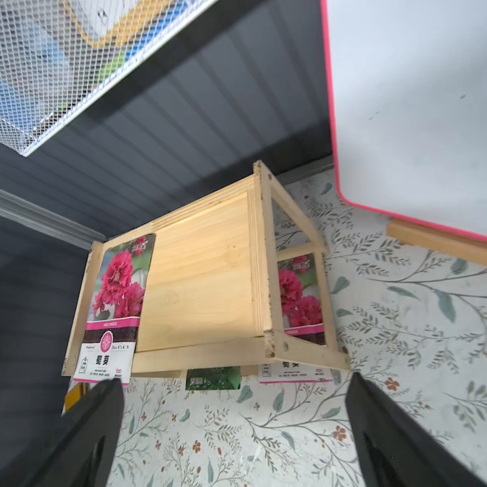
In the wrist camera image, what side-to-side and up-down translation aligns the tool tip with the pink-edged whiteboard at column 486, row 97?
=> 21.4 centimeters right, then 8.5 centimeters up
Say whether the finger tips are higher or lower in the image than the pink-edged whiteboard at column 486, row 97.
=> lower
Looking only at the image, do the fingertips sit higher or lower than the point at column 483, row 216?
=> lower
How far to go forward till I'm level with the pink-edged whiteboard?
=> 20.2 centimeters
